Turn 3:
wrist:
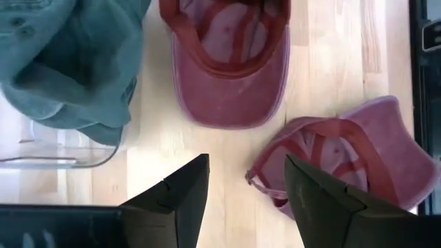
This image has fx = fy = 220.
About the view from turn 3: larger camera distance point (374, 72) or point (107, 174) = Point (374, 72).
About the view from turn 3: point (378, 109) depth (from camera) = 13 inches.
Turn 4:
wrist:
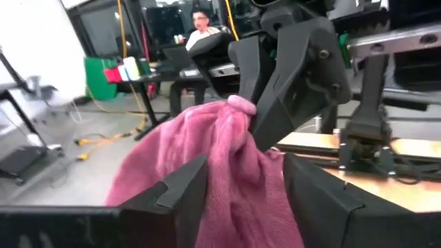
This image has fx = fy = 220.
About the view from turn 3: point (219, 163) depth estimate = 13 inches.
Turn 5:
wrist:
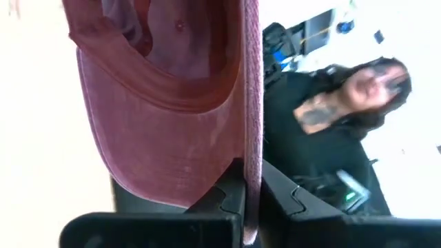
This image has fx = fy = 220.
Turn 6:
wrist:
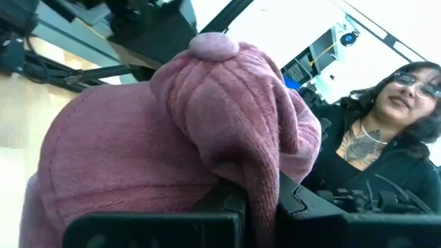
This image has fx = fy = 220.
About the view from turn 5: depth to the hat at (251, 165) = 3 inches.
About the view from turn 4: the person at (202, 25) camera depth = 118 inches.
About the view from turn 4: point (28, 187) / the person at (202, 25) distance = 109 inches.
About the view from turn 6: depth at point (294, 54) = 144 inches.
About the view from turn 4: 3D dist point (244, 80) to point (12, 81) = 132 inches.
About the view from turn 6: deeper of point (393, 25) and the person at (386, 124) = Point (393, 25).
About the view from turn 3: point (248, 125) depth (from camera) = 13 inches.
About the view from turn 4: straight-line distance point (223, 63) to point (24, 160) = 129 inches.
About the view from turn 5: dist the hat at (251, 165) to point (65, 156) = 18 inches.
